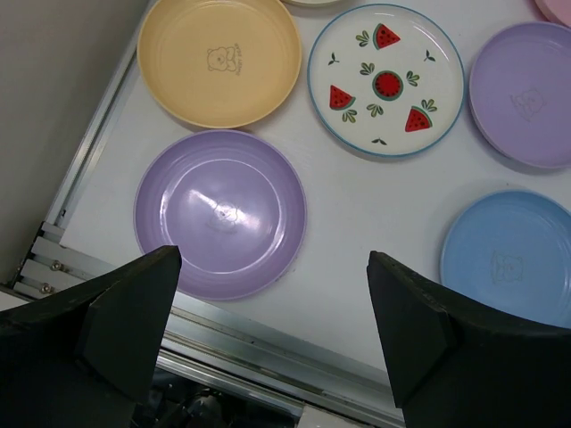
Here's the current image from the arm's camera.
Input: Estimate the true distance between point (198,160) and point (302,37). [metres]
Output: 0.213
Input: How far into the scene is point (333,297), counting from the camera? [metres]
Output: 0.426
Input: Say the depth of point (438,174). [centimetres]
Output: 44.8
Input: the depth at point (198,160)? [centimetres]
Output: 42.5
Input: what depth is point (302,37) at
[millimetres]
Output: 458
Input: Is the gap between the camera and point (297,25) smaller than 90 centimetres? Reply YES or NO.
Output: YES
